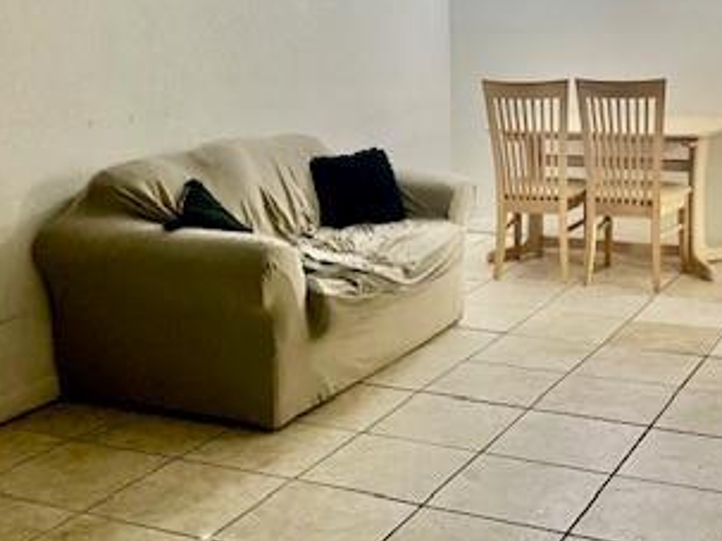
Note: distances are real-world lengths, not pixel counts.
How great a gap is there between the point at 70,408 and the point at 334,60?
218cm

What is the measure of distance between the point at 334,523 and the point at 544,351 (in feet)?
5.22

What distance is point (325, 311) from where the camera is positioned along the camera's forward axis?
357 cm

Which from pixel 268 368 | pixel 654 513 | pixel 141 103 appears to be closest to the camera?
pixel 654 513

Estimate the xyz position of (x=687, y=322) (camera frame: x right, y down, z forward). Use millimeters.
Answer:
(1333, 213, 4574)

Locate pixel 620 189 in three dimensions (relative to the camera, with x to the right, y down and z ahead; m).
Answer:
(1.19, -0.37, 5.09)

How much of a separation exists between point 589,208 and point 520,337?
104 centimetres

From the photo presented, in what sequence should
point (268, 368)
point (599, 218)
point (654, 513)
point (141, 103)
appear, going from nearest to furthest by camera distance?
point (654, 513), point (268, 368), point (141, 103), point (599, 218)

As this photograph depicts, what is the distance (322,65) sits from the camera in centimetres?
513

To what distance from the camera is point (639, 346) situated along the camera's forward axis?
14.0ft

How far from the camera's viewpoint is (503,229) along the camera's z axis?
5409 mm

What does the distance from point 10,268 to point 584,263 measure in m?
2.75

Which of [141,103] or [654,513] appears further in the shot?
[141,103]

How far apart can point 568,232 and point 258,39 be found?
1.81 metres

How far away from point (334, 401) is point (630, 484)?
3.59 feet

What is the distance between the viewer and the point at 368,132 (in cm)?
555

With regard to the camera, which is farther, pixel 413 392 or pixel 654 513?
pixel 413 392

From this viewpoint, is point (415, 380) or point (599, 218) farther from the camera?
point (599, 218)

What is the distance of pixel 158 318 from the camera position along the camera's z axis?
11.6 feet

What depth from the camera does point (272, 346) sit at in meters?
3.41

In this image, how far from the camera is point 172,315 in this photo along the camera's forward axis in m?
3.51

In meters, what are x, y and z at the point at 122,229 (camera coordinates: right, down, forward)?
(-0.75, -0.13, 3.60)

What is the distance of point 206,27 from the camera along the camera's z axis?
4.37 meters
